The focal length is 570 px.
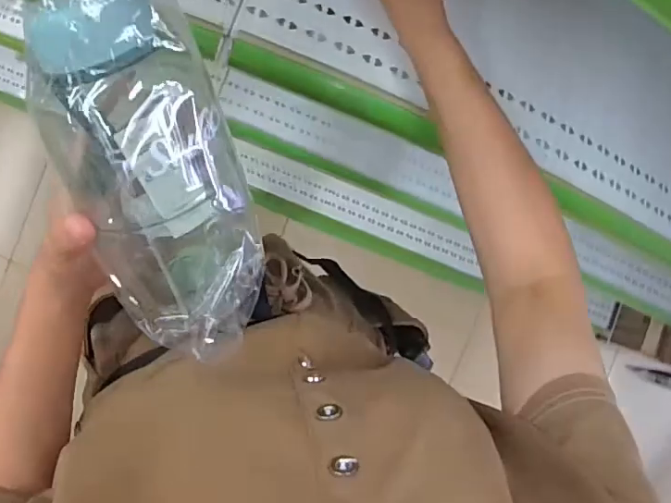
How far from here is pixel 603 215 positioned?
0.507 m

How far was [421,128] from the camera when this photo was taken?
461 mm

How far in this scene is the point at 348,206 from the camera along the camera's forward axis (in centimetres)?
124.7

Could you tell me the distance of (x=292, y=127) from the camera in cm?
82.2

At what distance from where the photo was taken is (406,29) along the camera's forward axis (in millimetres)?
372

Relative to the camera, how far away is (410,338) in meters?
0.570
